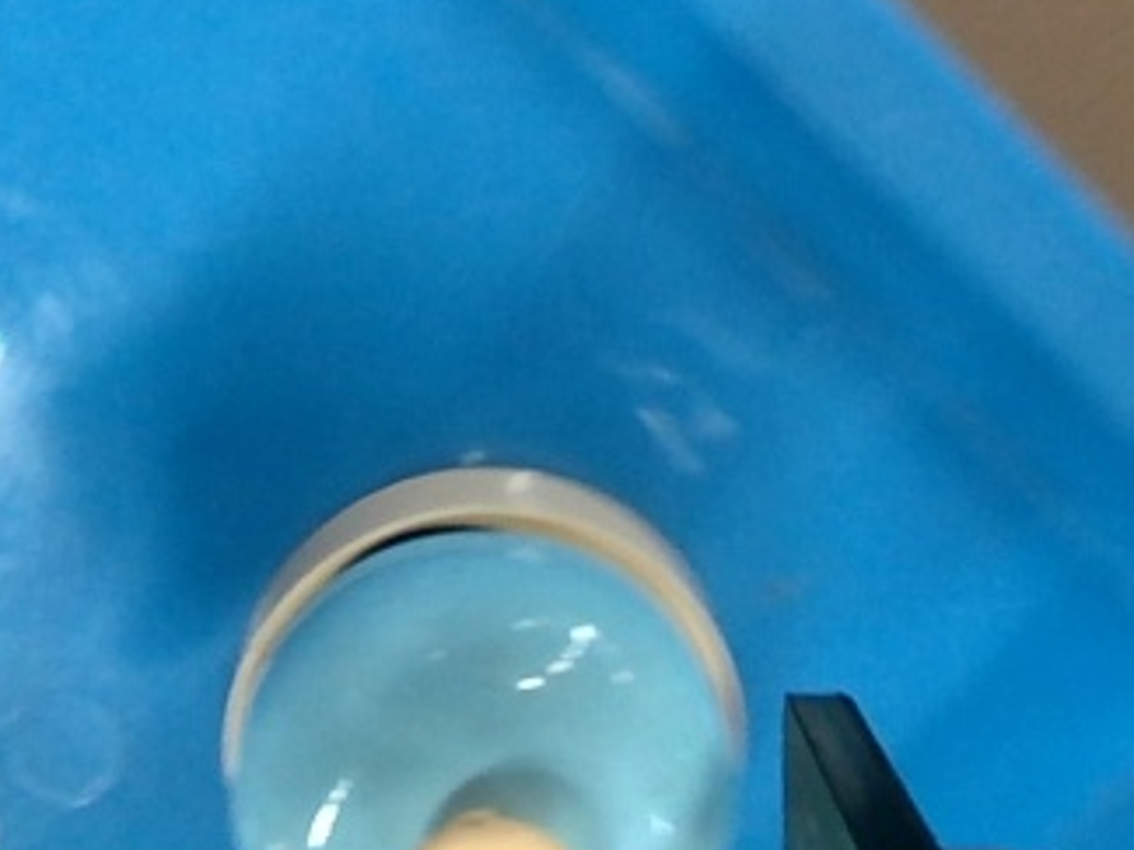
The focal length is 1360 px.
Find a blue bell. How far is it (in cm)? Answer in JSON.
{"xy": [484, 764], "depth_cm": 14.8}
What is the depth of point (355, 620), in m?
0.157
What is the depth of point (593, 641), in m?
0.153
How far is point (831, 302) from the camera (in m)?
0.173
